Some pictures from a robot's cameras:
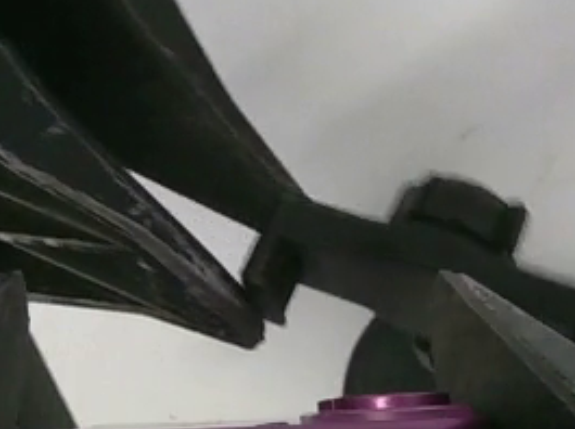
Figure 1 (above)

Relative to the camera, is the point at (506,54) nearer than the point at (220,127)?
No.
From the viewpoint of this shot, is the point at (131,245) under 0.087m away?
No.
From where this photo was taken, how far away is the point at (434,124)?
Relative to the camera, the point at (434,124) sits at a depth of 0.414m.
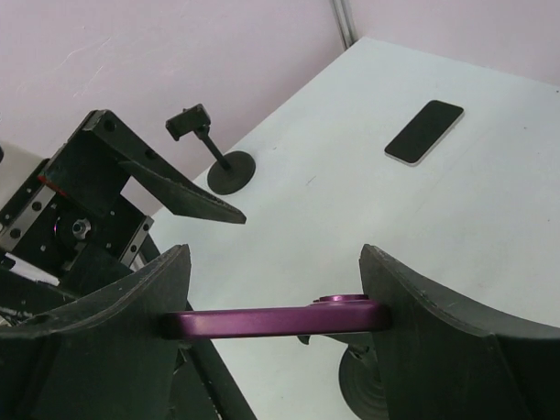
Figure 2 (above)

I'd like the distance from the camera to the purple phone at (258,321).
The picture puts the purple phone at (258,321) at a depth of 0.102m.
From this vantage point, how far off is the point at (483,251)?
The range from the camera to the point at (483,251) is 0.483m.
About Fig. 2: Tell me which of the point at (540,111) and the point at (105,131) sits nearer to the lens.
Between the point at (540,111) and the point at (105,131), the lens is nearest to the point at (105,131).
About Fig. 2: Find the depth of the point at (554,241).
The picture puts the point at (554,241) at a depth of 0.456m.
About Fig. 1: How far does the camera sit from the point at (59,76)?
The camera sees the point at (59,76) at a depth of 0.205m.
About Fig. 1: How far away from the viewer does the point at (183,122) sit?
From where the picture was taken, the point at (183,122) is about 0.198m away.
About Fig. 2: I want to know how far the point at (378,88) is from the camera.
The camera is separated from the point at (378,88) by 0.755m.
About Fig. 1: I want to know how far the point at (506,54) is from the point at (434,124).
The distance from the point at (506,54) to the point at (434,124) is 0.049m.
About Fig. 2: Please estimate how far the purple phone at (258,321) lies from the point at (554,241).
Taking depth into account, the purple phone at (258,321) and the point at (554,241) are 0.504m apart.
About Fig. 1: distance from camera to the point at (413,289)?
The point at (413,289) appears at a camera distance of 0.186m.
